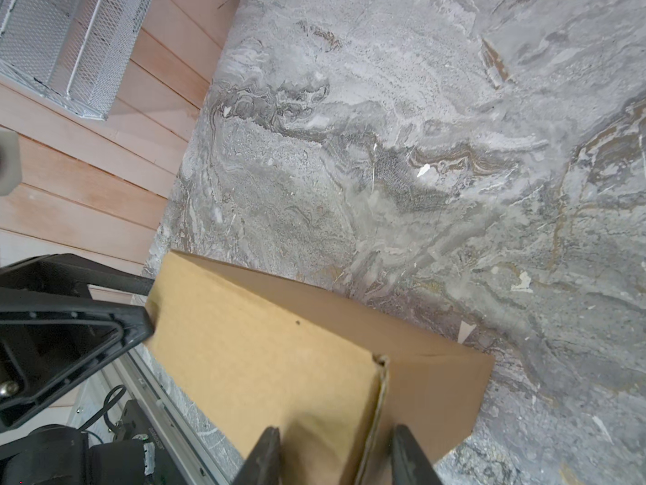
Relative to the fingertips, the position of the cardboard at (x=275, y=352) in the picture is higher.
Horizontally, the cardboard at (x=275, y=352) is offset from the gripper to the left.
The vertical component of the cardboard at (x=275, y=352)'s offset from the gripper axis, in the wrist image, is 1.4 cm up.
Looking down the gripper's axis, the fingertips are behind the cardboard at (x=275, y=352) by 2.2 cm.
